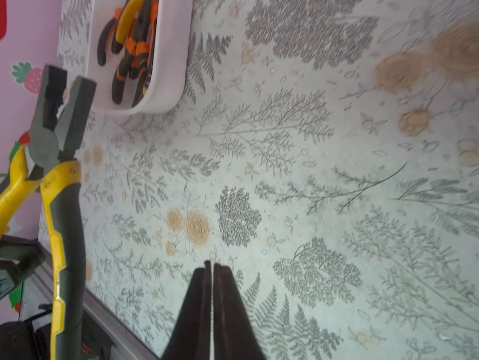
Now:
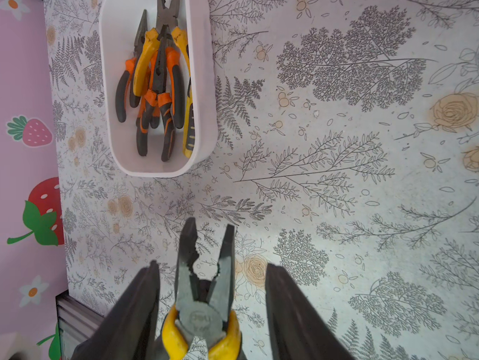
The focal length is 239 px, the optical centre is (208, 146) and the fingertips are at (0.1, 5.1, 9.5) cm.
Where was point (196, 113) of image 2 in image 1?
[156, 54]
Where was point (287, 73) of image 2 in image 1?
[253, 30]
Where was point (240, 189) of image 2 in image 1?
[195, 144]
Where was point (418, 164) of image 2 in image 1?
[357, 125]
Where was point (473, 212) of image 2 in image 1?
[402, 178]
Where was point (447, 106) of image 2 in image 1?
[392, 66]
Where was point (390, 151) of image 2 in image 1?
[332, 110]
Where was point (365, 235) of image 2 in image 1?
[297, 197]
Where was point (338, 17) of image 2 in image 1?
out of view
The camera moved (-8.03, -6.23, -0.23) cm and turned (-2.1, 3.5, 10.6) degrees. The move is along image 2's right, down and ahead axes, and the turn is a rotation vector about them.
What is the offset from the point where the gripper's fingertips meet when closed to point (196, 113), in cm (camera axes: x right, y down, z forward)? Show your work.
In image 1: (156, 54)
Lens distortion: small
With the camera's turn undone = (156, 54) rotated by (2.1, -3.5, -10.6) degrees = (122, 55)
Disparity in x = 122 - 196 = -74 px
Pixels from centre = 122 - 208 = -86 px
Depth = (focal length * move right - pixels from centre * move ahead) / disparity = (239 * (-8.03) - (-86) * (-0.23)) / (-74) = (-1919.17 - 19.78) / (-74) = -1938.95 / (-74) = 26.2 cm
Right of the camera ~ -1.3 cm
Down from the camera ~ -3.4 cm
From the fingertips = (right, down, depth) - fingertips = (-1.3, -3.4, 26.2) - (0.1, 5.1, 9.5) = (-1.4, -8.5, 16.7) cm
Between the fingers? no
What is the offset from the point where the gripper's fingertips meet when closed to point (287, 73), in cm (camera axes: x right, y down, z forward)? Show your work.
In image 1: (253, 30)
Lens distortion: small
With the camera's turn undone = (253, 30) rotated by (2.1, -3.5, -10.6) degrees = (216, 15)
Disparity in x = 216 - 287 = -71 px
Pixels from centre = 216 - 208 = 8 px
Depth = (focal length * move right - pixels from centre * move ahead) / disparity = (239 * (-8.03) - 8 * (-0.23)) / (-71) = (-1919.17 - (-1.84)) / (-71) = -1917.33 / (-71) = 27.0 cm
Right of the camera ~ 8.9 cm
Down from the camera ~ -7.7 cm
From the fingertips = (right, down, depth) - fingertips = (8.9, -7.7, 27.0) - (0.1, 5.1, 9.5) = (8.8, -12.8, 17.5) cm
Between the fingers? no
